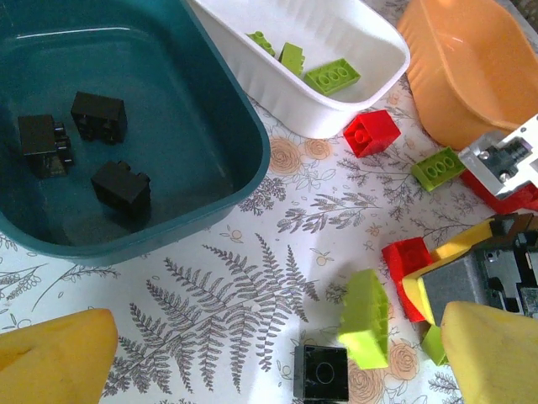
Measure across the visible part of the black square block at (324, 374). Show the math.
Real span ~ 3.5 cm
Edge pixels: (294, 374), (347, 374)
Apparent span = 347 - 294 = 53 px
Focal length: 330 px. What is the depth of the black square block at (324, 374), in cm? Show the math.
Distance = focal length * real span / apparent span = 330 * 3.5 / 53 = 21.8 cm
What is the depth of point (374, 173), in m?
0.332
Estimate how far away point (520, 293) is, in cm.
18.3
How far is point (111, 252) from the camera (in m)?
0.170
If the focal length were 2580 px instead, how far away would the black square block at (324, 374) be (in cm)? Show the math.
Distance = focal length * real span / apparent span = 2580 * 3.5 / 53 = 170.4 cm
